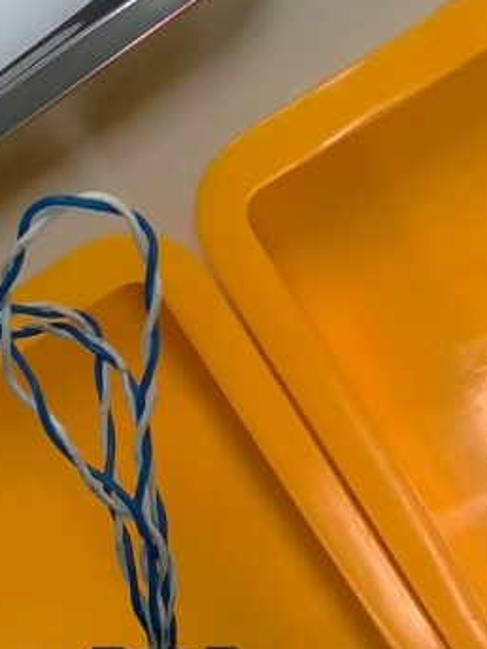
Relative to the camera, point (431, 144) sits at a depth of 279 millimeters.
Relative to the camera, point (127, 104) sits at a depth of 267 millimeters.
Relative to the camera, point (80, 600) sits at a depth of 299 millimeters.
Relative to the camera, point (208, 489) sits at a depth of 296 millimeters.
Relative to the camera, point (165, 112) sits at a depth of 269 millimeters.
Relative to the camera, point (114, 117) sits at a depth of 268 millimeters.
